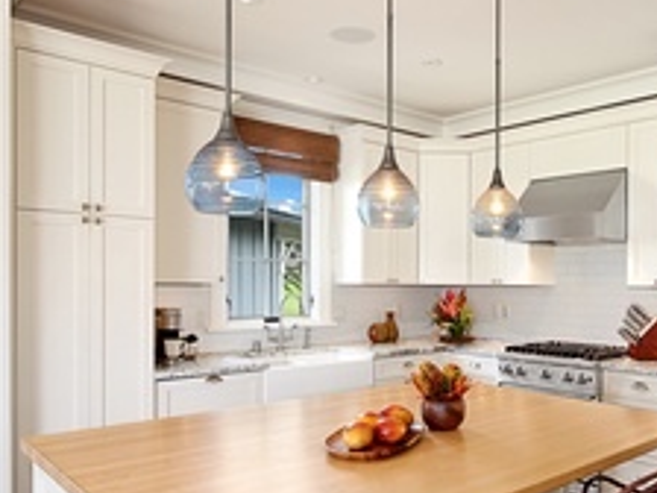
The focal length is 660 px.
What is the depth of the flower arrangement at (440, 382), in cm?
227.3
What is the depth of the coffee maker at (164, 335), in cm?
381.2
